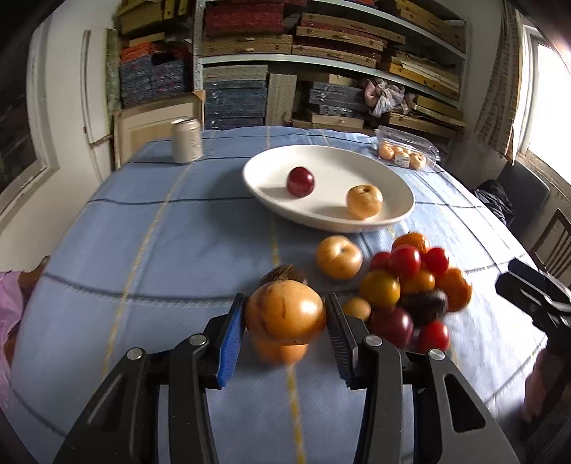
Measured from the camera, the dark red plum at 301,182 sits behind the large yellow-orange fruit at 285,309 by 18.1 cm.
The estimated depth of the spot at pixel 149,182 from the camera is 33.2 cm.
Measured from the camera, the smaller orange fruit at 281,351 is 13.0 cm away.
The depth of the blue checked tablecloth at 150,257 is 21.2 cm.
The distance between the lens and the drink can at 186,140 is 36.2 cm.
